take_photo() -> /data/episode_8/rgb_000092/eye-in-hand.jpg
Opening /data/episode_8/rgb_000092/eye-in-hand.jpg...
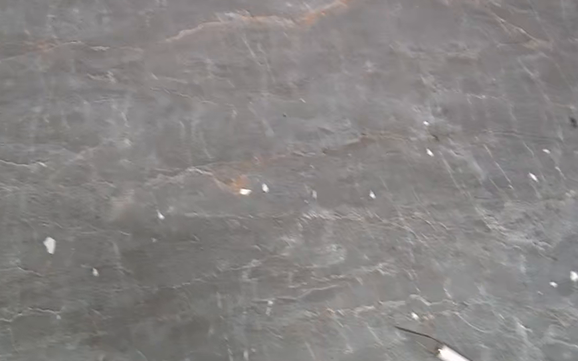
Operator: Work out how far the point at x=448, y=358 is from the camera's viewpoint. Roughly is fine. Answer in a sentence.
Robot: In camera coordinates, the point at x=448, y=358 has a depth of 27 centimetres.
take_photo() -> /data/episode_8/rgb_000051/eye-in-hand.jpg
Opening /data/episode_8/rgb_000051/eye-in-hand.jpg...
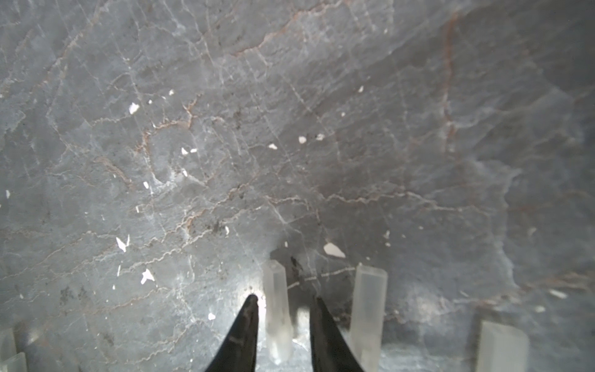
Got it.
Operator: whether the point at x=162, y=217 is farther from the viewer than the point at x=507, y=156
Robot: yes
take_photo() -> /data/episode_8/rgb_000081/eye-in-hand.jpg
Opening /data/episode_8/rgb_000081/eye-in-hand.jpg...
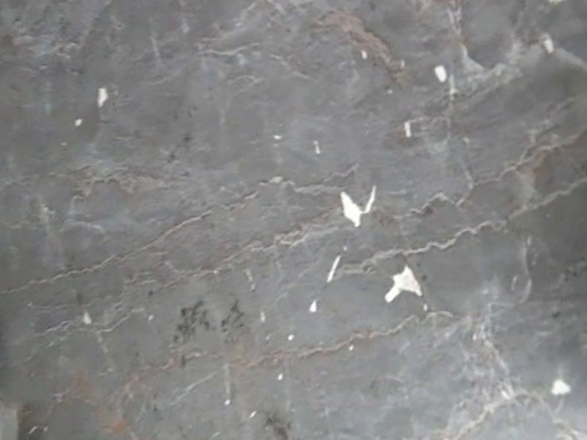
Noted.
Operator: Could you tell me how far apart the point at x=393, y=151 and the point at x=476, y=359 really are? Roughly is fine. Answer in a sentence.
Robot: distance from the point at x=393, y=151 to the point at x=476, y=359 is roughly 5 centimetres
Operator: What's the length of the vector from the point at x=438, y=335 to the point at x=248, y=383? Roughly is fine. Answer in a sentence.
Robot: The segment joining the point at x=438, y=335 and the point at x=248, y=383 has a length of 7 centimetres.
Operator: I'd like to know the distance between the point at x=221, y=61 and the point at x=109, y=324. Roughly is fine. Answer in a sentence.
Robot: As the crow flies, the point at x=221, y=61 to the point at x=109, y=324 is 10 centimetres.
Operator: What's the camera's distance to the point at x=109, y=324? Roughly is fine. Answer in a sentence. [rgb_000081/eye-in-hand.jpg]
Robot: The distance between the camera and the point at x=109, y=324 comes out to 23 centimetres.
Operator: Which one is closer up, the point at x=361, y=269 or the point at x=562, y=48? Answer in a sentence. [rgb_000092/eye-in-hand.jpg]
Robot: Weighing the point at x=361, y=269 against the point at x=562, y=48 for camera distance, the nearer is the point at x=361, y=269.
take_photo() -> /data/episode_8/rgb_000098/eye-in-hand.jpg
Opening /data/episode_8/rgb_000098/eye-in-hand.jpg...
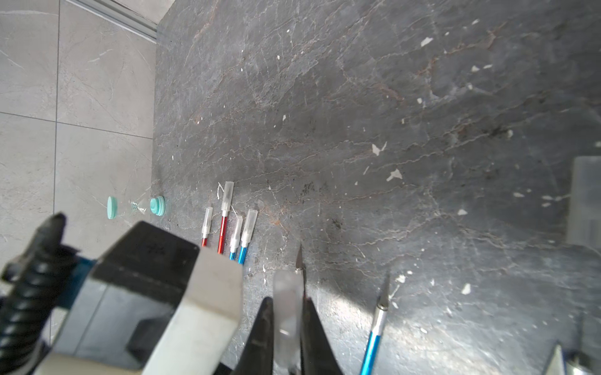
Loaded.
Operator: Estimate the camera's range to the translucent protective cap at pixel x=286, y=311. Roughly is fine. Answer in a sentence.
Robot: In this image, the depth of the translucent protective cap at pixel x=286, y=311 is roughly 9 centimetres.
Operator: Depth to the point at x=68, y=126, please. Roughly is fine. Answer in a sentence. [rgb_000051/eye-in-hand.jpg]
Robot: The estimated depth of the point at x=68, y=126 from the camera is 13 centimetres.
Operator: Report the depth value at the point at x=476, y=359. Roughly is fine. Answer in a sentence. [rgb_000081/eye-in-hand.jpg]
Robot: From the look of it, the point at x=476, y=359 is 14 centimetres from the camera.
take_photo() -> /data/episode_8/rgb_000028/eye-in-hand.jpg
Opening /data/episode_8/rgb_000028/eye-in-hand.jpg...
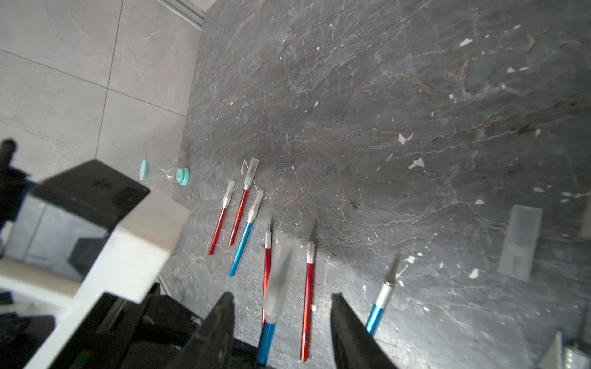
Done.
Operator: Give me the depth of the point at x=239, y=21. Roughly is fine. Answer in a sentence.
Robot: Along the camera's viewing axis, the point at x=239, y=21 is 43 centimetres out.
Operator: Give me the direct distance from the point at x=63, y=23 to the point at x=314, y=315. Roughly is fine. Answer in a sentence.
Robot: The distance of the point at x=63, y=23 from the point at x=314, y=315 is about 75 centimetres.
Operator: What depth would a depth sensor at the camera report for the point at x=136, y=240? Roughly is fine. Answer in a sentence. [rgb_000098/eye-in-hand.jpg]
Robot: Seen from the camera, the point at x=136, y=240 lies at a depth of 7 centimetres.
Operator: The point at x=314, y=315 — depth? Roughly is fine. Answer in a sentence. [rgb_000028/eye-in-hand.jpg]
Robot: The depth of the point at x=314, y=315 is 22 centimetres.
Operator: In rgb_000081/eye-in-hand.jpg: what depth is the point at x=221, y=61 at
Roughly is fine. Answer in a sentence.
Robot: The distance from the camera to the point at x=221, y=61 is 19 centimetres.
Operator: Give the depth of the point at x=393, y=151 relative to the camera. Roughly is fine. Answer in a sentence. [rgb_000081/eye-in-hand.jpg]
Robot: From the lens, the point at x=393, y=151 is about 15 centimetres away.
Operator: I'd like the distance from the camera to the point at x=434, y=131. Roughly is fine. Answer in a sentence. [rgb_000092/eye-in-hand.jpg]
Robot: The estimated depth of the point at x=434, y=131 from the camera is 36 centimetres.
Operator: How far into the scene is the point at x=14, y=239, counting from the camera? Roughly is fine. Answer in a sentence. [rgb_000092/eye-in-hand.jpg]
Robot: The distance between the lens and the point at x=14, y=239 is 25 centimetres.
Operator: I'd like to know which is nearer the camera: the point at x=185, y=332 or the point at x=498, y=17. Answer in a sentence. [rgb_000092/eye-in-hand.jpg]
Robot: Between the point at x=498, y=17 and the point at x=185, y=332, the nearer to the camera turns out to be the point at x=185, y=332.
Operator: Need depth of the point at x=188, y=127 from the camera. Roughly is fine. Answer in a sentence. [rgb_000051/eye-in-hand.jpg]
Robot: The picture puts the point at x=188, y=127 at a depth of 10 centimetres.
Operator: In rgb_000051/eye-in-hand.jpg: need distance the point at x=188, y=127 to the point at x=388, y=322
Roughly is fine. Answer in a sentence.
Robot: The estimated distance from the point at x=388, y=322 to the point at x=188, y=127 is 12 centimetres.
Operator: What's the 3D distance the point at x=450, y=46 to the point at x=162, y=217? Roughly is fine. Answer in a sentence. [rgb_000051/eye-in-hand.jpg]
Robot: The Euclidean distance from the point at x=450, y=46 to the point at x=162, y=217 measures 15 centimetres.
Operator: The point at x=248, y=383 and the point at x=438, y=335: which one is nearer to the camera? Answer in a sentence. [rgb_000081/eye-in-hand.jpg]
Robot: Between the point at x=438, y=335 and the point at x=248, y=383, the nearer to the camera turns out to be the point at x=438, y=335.
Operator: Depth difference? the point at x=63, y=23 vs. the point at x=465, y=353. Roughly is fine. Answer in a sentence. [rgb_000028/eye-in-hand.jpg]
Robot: How much farther the point at x=63, y=23 is than the point at x=465, y=353 from the camera: 33 centimetres.
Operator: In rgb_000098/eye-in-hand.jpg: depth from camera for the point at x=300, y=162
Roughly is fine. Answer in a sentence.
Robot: The picture puts the point at x=300, y=162 at a depth of 22 centimetres.
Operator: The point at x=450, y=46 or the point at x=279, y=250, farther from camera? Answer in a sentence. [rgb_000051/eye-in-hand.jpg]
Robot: From the camera's viewpoint, the farther of the point at x=450, y=46 and the point at x=279, y=250 is the point at x=279, y=250.
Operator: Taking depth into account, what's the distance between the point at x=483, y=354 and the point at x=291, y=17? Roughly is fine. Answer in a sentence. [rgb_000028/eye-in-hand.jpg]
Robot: The distance from the point at x=483, y=354 to the point at x=291, y=17 is 39 centimetres.
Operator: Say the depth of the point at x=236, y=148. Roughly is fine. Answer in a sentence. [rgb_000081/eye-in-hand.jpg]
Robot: The distance between the camera and the point at x=236, y=148 comes out to 19 centimetres.
